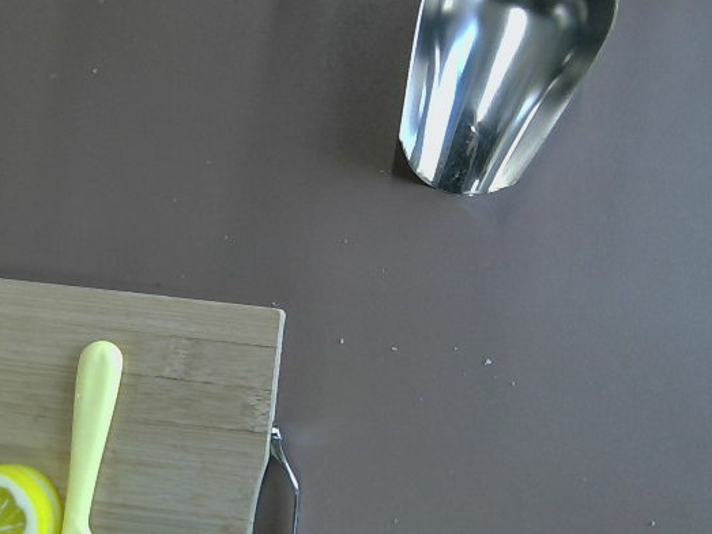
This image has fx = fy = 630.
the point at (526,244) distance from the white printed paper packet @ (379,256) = not visible
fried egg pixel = no fried egg visible
